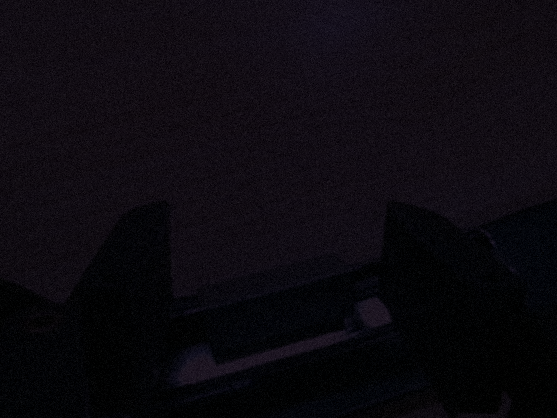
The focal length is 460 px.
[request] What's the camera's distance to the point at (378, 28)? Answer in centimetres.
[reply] 22.5 cm
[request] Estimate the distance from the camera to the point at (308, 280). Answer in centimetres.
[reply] 10.6 cm
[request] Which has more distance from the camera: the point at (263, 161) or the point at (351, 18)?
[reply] the point at (351, 18)
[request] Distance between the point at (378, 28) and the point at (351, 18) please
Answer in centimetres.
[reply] 1.4 cm
